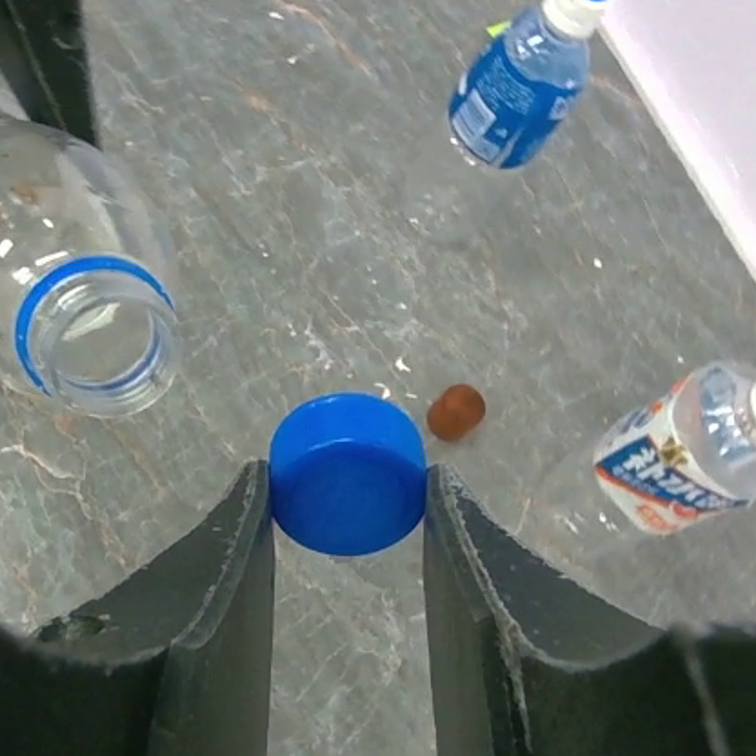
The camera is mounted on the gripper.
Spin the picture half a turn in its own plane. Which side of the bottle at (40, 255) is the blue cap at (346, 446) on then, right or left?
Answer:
Left
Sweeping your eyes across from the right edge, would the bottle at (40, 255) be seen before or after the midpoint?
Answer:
After
